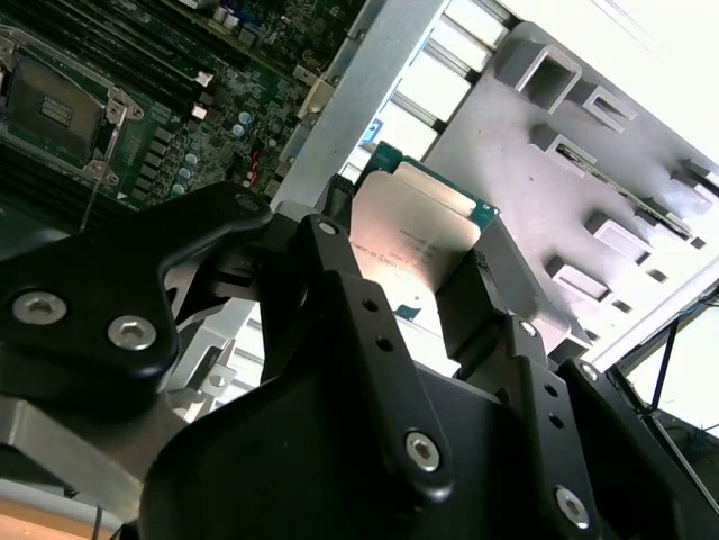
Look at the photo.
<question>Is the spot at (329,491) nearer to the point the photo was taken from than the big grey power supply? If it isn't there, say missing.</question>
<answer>missing</answer>
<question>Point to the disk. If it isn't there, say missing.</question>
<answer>missing</answer>
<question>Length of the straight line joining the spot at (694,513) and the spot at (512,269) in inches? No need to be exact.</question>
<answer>Just about 8 inches.</answer>
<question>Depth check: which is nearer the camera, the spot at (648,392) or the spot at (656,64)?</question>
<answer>That would be the spot at (656,64).</answer>
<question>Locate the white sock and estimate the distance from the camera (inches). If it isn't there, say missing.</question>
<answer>missing</answer>
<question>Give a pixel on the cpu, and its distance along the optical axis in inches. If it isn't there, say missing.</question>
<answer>(409,230), 6 inches</answer>
